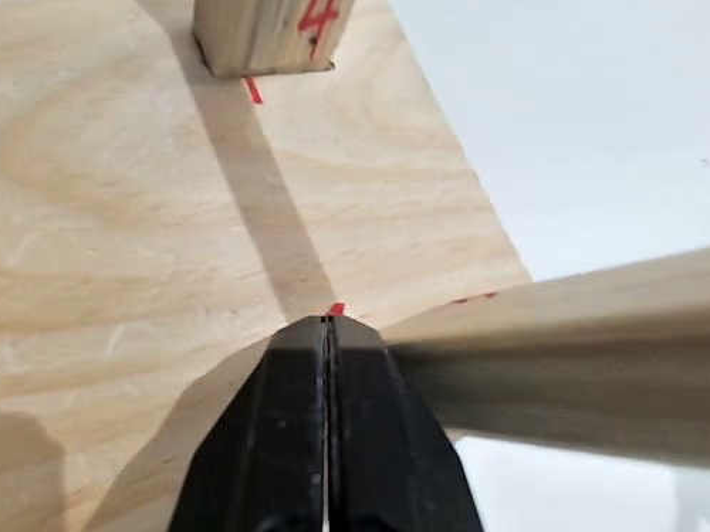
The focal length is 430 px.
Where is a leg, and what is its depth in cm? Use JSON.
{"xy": [277, 16], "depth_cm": 12.5}
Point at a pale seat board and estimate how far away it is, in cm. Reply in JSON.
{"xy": [61, 204], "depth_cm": 10.1}
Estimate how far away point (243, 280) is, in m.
0.11
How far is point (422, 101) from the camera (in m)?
0.17
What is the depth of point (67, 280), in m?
0.10
